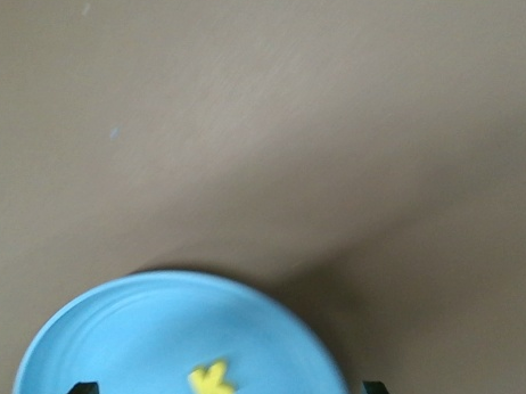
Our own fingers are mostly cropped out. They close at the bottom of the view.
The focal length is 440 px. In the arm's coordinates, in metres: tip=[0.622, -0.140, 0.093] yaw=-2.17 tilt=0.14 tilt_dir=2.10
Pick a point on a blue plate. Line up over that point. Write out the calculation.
Blue plate: at (96, 323)
Spot straight below the gripper: (249, 307)
Offset right in the image ≈ -0.090 m
Offset up in the image ≈ -0.014 m
Image right, in the arm's axes = (cos(yaw), sin(yaw)) = (cos(-2.17), sin(-2.17)) = (-0.564, -0.826)
Image up, in the arm's axes = (-sin(yaw), cos(yaw)) = (0.826, -0.564)
Move = offset right × image right + offset up × image up = -0.090 × (-0.564, -0.826) + (-0.014) × (0.826, -0.564) = (0.039, 0.082) m
Goal = tip + move = (0.622, -0.140) + (0.039, 0.082) = (0.661, -0.058) m
Length of the move = √(0.039² + 0.082²) = 0.091 m
Lined up before the move (within 0.02 m)? 0.091 ≥ 0.02, so no
